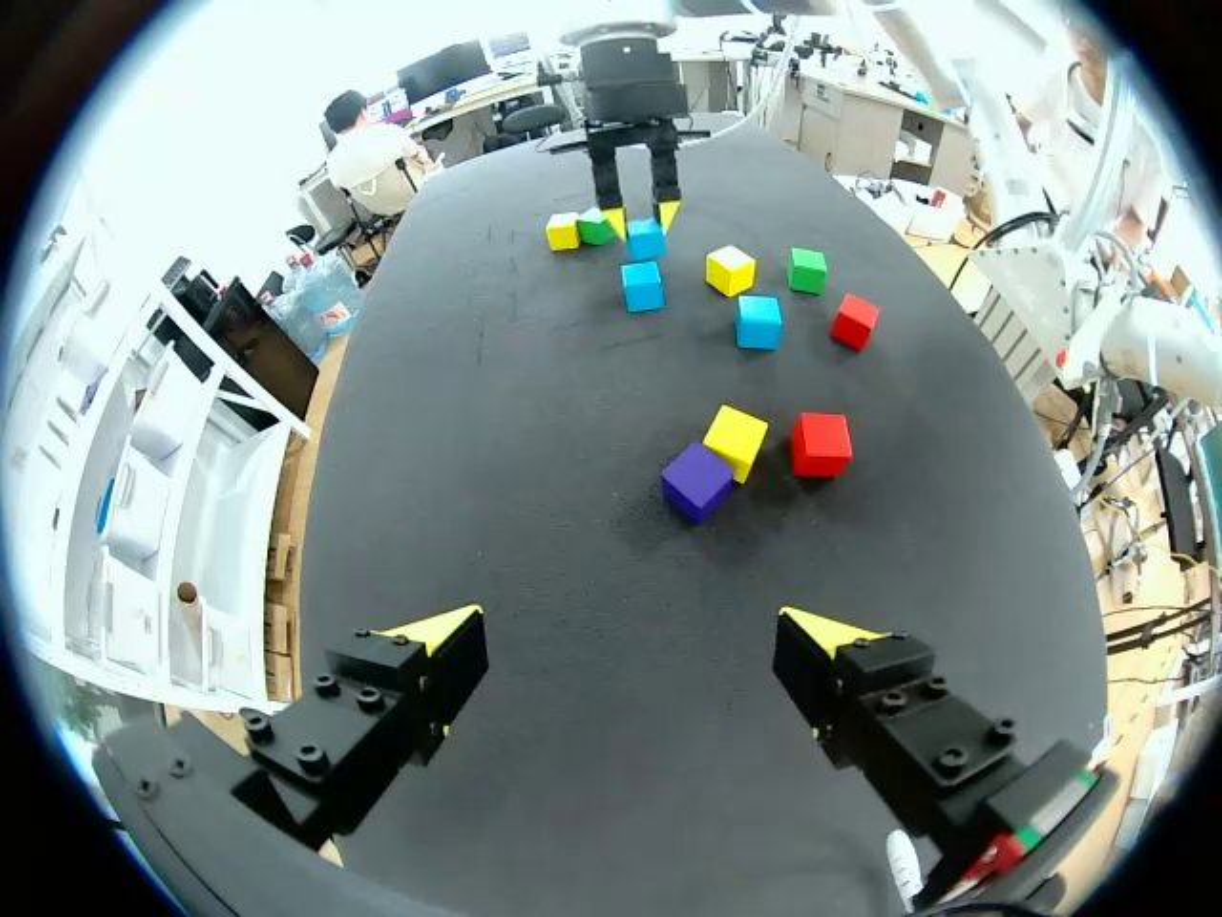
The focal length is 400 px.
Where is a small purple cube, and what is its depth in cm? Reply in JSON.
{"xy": [697, 478], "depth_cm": 21.8}
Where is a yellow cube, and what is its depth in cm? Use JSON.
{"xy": [736, 434], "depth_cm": 22.6}
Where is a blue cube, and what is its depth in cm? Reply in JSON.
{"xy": [760, 323], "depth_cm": 26.7}
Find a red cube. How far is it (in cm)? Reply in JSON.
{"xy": [821, 434], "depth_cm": 22.1}
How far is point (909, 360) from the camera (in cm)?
27.3
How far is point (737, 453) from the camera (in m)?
0.22
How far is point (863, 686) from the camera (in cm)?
6.3
